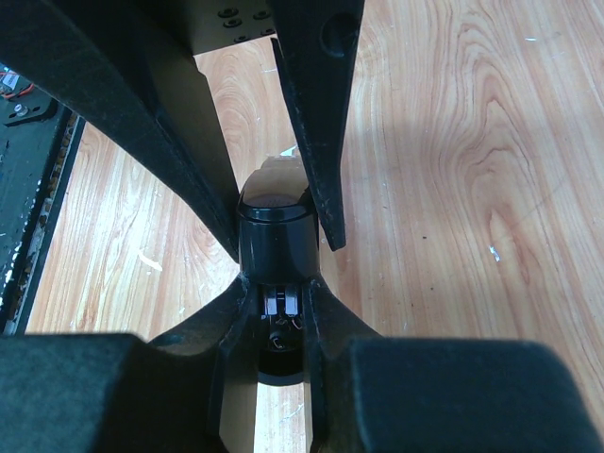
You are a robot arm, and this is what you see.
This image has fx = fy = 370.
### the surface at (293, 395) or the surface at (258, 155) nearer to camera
The surface at (293, 395).

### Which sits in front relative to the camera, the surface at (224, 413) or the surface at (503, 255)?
The surface at (224, 413).

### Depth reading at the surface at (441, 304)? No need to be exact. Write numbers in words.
Twenty-one centimetres.

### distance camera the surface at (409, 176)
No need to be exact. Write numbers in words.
Twenty-five centimetres.

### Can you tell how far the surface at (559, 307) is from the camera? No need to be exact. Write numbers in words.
Nineteen centimetres.

